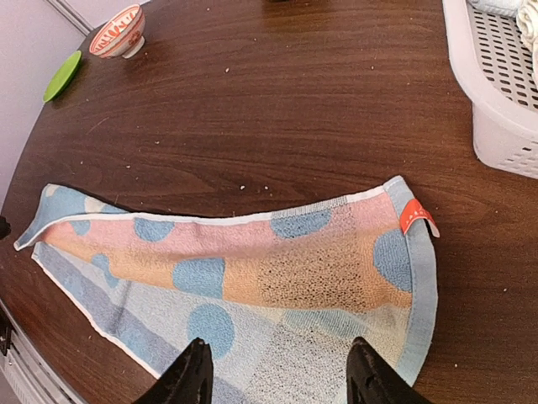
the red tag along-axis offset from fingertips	9.0 cm
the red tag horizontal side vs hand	right
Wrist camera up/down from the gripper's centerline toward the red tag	up
